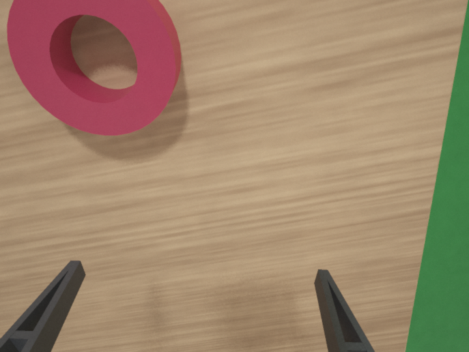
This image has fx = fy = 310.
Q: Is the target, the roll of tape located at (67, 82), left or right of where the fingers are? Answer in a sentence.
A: For alignment with the roll of tape located at (67, 82), the direction of travel is left.
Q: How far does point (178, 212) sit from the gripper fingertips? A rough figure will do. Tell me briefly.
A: Point (178, 212) lies roughly 8 cm from the fingertips.
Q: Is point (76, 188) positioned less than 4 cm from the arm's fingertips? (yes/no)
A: no
